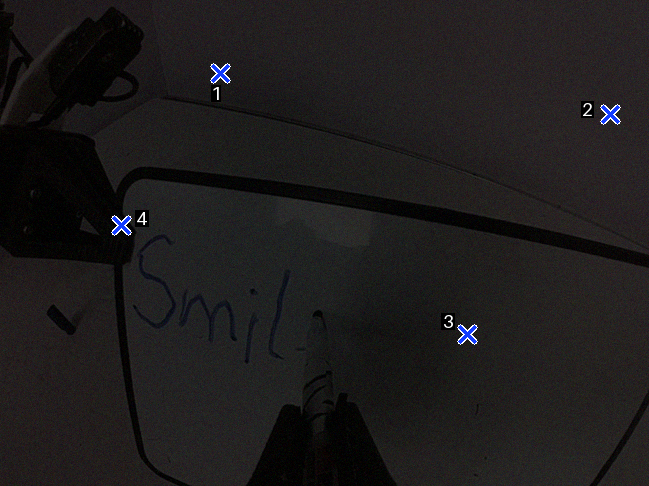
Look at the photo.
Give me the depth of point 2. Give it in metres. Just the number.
0.344
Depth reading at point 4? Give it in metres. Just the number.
0.154
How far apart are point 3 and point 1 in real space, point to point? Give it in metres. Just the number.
0.674
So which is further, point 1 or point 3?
point 1
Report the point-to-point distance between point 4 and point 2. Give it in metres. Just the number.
0.566
